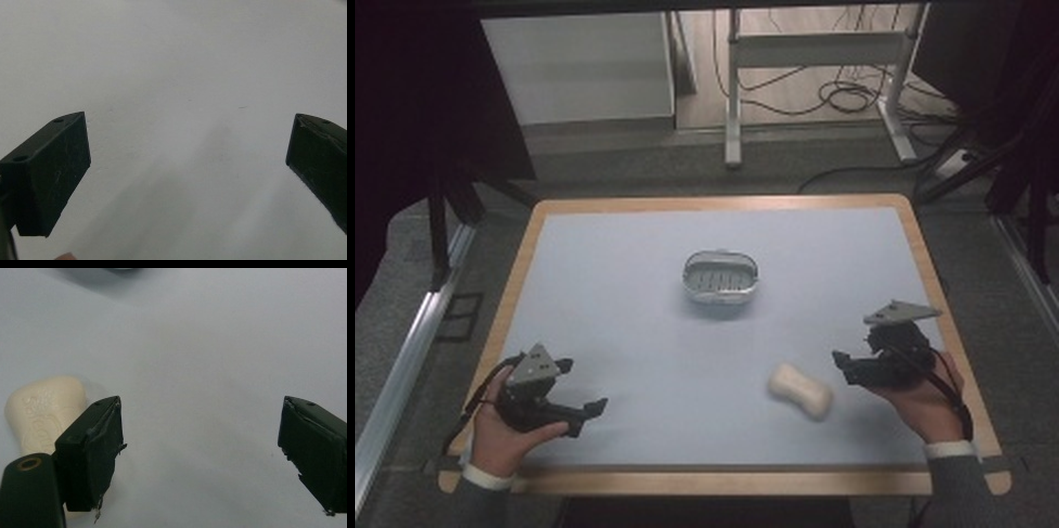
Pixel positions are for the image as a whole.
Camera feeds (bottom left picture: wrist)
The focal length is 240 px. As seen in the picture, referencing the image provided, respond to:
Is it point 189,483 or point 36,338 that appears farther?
point 36,338

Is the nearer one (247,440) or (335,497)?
(335,497)

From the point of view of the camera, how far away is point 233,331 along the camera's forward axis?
0.727 ft

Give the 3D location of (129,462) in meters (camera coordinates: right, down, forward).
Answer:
(-0.031, 0.045, 0.166)

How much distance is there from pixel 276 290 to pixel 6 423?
28.0cm

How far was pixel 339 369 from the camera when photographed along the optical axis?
20.7cm

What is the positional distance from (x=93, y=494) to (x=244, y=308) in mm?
225

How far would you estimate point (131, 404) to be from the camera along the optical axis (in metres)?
0.185

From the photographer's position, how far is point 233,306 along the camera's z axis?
23.7 cm

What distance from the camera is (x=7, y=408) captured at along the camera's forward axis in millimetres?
151

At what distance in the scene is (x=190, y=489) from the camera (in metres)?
0.159

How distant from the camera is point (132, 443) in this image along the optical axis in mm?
171

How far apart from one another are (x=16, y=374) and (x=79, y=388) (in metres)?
0.069

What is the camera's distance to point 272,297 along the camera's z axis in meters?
0.244

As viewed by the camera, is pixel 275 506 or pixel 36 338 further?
pixel 36 338

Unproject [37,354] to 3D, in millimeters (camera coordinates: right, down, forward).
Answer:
(-115, -37, 202)

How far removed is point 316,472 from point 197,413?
113 mm
